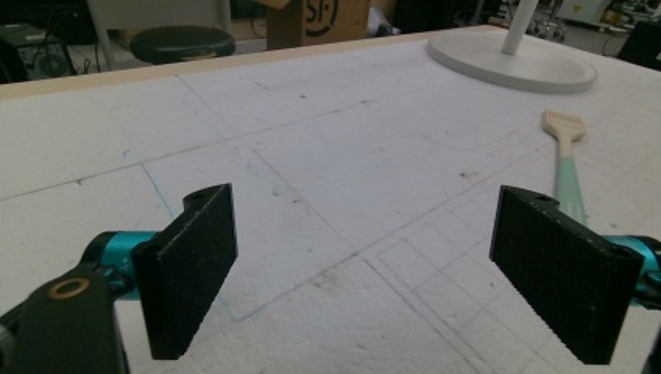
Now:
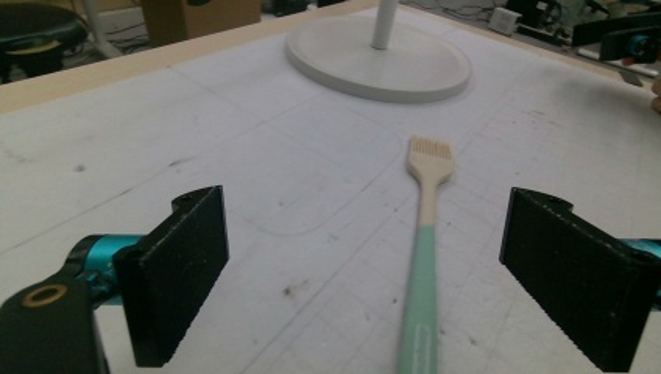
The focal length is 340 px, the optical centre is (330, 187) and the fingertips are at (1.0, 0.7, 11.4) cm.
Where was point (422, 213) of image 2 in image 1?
[562, 152]
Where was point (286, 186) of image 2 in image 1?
[447, 124]
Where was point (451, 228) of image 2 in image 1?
[587, 166]
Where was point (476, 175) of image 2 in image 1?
[606, 141]
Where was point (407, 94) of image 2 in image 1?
[538, 83]
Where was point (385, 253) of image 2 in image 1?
[533, 169]
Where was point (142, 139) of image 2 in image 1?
[337, 87]
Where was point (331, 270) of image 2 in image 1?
[492, 170]
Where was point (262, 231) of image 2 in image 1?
[436, 144]
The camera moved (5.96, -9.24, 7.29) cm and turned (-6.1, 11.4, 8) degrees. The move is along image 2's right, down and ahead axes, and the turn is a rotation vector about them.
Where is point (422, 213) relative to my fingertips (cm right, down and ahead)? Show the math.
Same point in image 1: (562, 152)
Lens distortion: small
Without the rotation = (562, 152) rotated by (6.1, -11.4, -8) degrees = (469, 95)
Disparity in y = 95 - 213 = -118 px
Pixels from centre = 95 - 187 = -92 px
Depth = (focal length · move down - pixels from centre · move ahead) / disparity = (340 · (-9.24) - (-92) · 7.29) / (-118) = (-3141.6 - (-670.68)) / (-118) = -2470.92 / (-118) = 20.9 cm
Right of the camera = (x - centre x) · depth / focal length = (422 - 330) · 20.9 / 340 = 5.7 cm
Down from the camera = (y - centre y) · depth / focal length = (213 - 187) · 20.9 / 340 = 1.6 cm
From the fingertips = (right, down, depth) - fingertips = (5.7, 1.6, 20.9) - (1.0, 0.7, 11.4) = (4.7, 0.9, 9.5) cm
Between the fingers? no
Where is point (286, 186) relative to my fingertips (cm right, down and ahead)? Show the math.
Same point in image 1: (447, 124)
Lens distortion: small
Without the rotation = (447, 124) rotated by (6.1, -11.4, -8) degrees = (366, 78)
Disparity in y = 78 - 186 = -108 px
Pixels from centre = 78 - 187 = -109 px
Depth = (focal length · move down - pixels from centre · move ahead) / disparity = (340 · (-9.24) - (-109) · 7.29) / (-108) = (-3141.6 - (-794.61)) / (-108) = -2346.99 / (-108) = 21.7 cm
Right of the camera = (x - centre x) · depth / focal length = (286 - 330) · 21.7 / 340 = -2.8 cm
Down from the camera = (y - centre y) · depth / focal length = (186 - 187) · 21.7 / 340 = -0.1 cm
From the fingertips = (right, down, depth) - fingertips = (-2.8, -0.1, 21.7) - (1.0, 0.7, 11.4) = (-3.8, -0.8, 10.3) cm
Between the fingers? no
